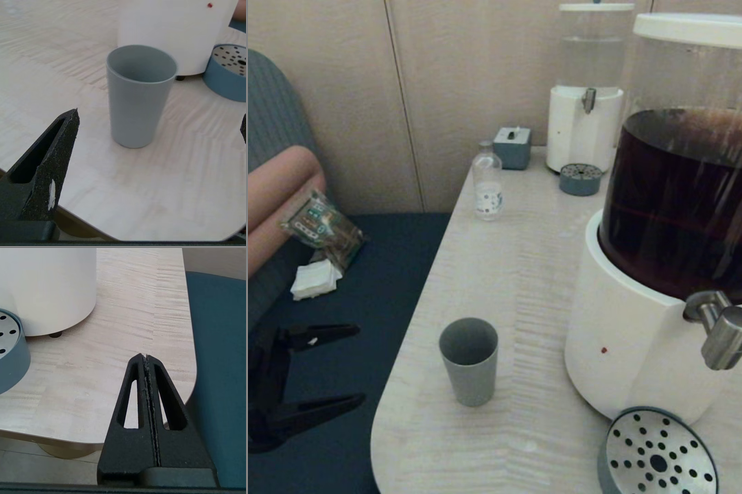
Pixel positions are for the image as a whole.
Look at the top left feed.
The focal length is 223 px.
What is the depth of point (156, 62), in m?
0.272
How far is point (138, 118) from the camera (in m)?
0.260
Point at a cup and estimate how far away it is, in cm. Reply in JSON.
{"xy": [138, 95], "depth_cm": 23.3}
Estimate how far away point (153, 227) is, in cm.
23.3
